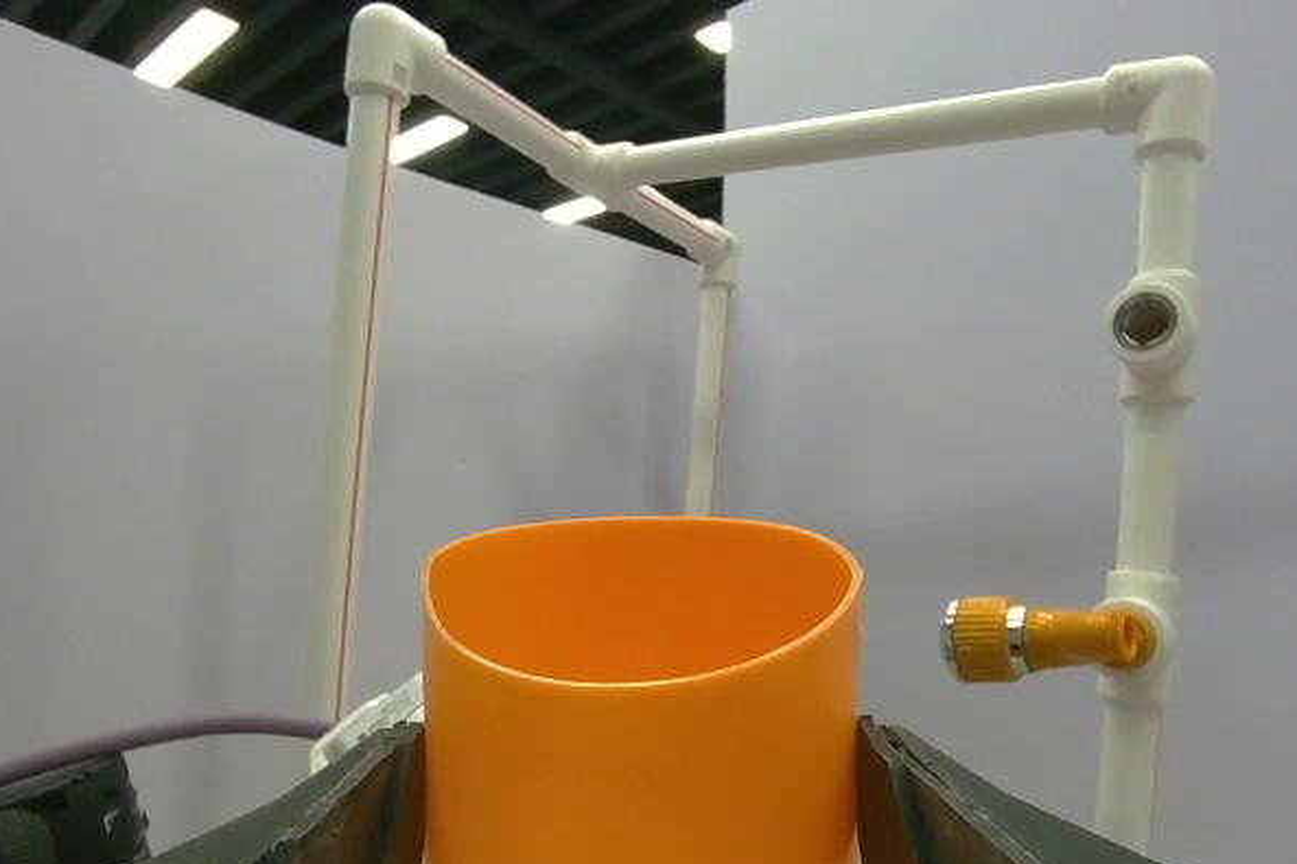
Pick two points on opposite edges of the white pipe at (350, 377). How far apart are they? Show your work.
Actual span ≈ 32.8 cm
Endpoints: (320, 708), (376, 94)
Span in pixels = √((376 - 320)² + (708 - 94)²) = 617 px
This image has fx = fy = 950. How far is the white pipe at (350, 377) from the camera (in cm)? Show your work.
Depth = focal length · actual span / span in pixels = 950 · 32.8 / 617 = 50.5 cm
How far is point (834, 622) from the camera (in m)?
0.125
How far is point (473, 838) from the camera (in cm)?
12.4
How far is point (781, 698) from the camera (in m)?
0.119
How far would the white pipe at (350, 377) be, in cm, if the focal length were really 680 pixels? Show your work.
Depth = focal length · actual span / span in pixels = 680 · 32.8 / 617 = 36.1 cm
